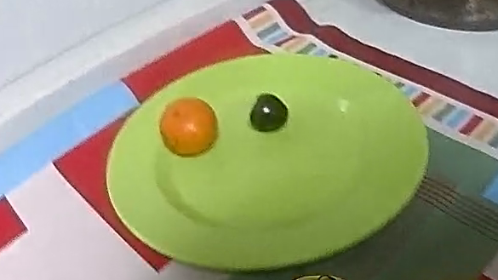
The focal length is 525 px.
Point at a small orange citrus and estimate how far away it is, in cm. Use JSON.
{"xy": [189, 125], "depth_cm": 35.0}
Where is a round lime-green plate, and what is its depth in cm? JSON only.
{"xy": [333, 214], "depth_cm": 31.2}
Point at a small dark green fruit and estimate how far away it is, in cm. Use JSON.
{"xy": [267, 113], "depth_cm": 37.1}
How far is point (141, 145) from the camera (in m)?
0.36
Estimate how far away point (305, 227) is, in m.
0.30
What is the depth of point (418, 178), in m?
0.32
